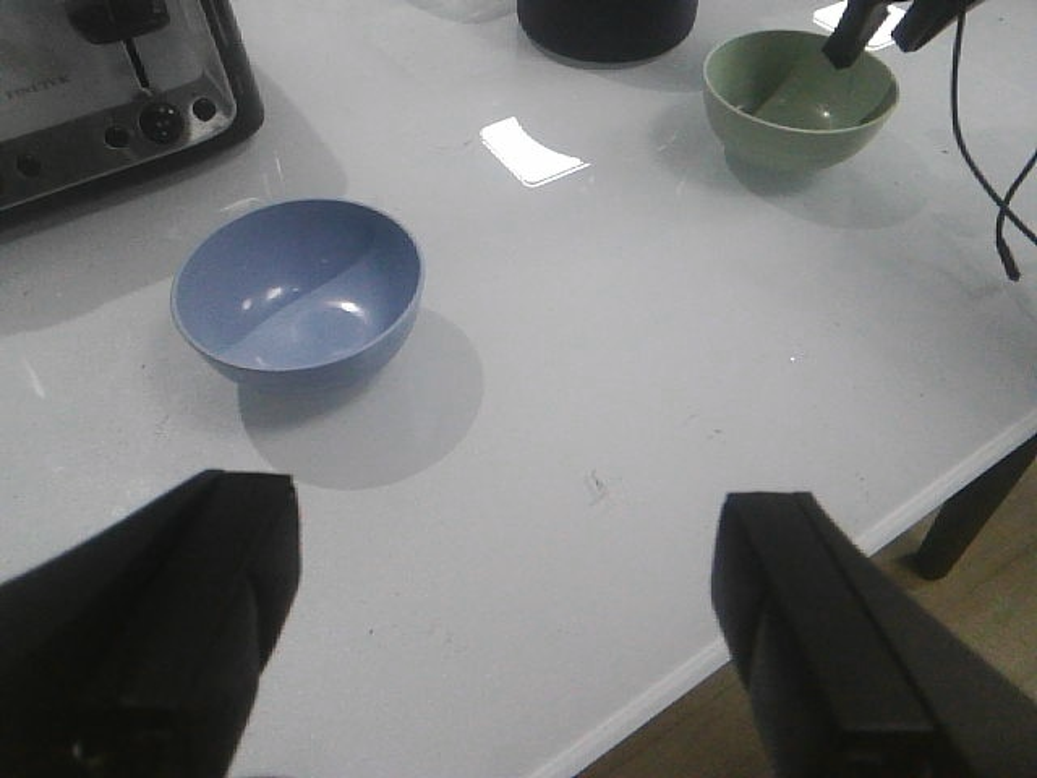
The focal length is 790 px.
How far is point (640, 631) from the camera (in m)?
0.368
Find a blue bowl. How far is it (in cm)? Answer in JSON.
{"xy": [297, 299], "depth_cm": 49.2}
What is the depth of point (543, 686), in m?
0.352
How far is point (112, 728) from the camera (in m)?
0.070
